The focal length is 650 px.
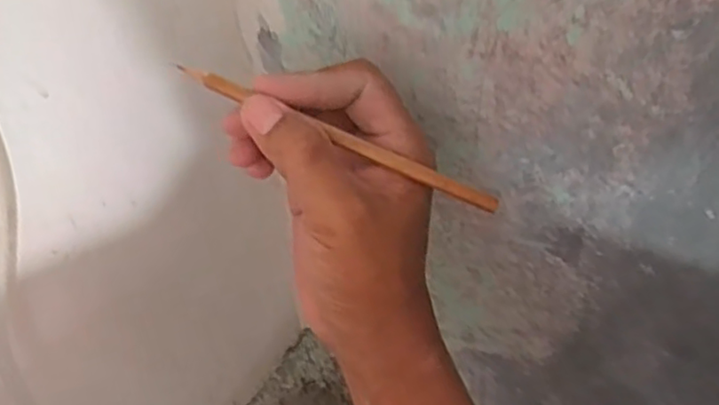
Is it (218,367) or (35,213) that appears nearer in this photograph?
(35,213)

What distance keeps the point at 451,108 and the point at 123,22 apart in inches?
6.75

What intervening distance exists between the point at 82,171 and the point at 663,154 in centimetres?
29.0

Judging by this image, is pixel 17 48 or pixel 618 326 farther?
pixel 618 326

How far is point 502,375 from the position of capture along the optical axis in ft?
1.679

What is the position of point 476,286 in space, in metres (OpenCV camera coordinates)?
(0.080, 0.057, 0.440)

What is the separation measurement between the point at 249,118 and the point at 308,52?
116 mm

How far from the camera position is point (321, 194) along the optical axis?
0.260 m

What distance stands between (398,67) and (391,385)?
158mm

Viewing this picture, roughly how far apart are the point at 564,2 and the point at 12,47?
0.234 m

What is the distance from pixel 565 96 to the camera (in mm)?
275

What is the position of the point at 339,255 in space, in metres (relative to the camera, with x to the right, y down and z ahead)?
(-0.008, 0.022, 0.268)

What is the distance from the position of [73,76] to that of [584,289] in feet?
0.964

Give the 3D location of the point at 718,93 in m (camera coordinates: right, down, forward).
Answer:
(0.129, -0.039, 0.232)

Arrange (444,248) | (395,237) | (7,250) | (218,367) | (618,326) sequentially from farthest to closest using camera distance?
(218,367) → (444,248) → (618,326) → (7,250) → (395,237)

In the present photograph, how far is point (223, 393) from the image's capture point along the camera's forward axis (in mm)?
647

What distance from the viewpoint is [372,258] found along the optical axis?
27.2 centimetres

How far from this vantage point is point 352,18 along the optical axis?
326 mm

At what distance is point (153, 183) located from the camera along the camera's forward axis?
15.60 inches

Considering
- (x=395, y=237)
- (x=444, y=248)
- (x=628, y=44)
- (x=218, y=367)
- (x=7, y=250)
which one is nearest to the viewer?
(x=628, y=44)

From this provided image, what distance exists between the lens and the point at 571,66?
0.263m

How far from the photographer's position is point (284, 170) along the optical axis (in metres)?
0.262

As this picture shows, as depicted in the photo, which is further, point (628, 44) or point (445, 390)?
point (445, 390)
